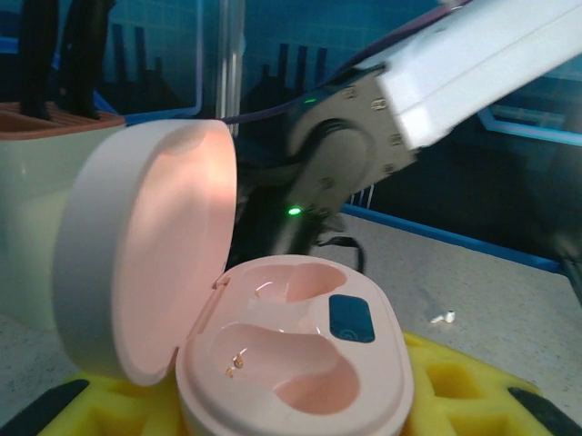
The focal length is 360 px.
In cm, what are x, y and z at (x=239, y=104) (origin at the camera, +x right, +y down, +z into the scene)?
(-11.9, -26.4, 82.2)

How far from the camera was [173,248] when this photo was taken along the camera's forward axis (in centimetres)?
7.5

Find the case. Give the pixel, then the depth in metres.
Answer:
[300,363], 0.060 metres

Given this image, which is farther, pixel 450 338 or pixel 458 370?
pixel 450 338

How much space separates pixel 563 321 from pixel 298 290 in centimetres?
53.5

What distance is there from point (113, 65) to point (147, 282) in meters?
0.615

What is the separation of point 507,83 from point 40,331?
1.473 ft

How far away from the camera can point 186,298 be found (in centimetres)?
7.5

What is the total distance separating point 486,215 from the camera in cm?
67.1

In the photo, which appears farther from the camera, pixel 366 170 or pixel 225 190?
pixel 366 170

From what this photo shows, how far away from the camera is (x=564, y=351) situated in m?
0.411

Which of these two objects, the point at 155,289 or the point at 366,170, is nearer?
the point at 155,289

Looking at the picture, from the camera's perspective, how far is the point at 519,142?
609 millimetres

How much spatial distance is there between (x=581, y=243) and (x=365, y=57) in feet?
2.042

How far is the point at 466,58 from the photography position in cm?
18.9

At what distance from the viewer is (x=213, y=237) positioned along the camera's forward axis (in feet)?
0.295

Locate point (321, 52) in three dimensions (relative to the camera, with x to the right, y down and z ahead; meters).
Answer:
(0.061, -0.331, 0.705)

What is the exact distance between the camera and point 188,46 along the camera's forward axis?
27.05 inches
